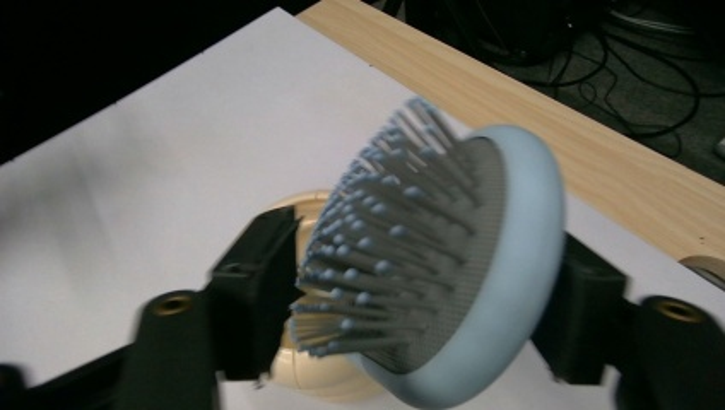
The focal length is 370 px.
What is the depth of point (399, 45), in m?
0.457
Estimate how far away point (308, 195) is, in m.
0.201
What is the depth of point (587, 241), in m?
0.261
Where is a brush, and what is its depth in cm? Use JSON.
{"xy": [430, 267], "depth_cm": 7.3}
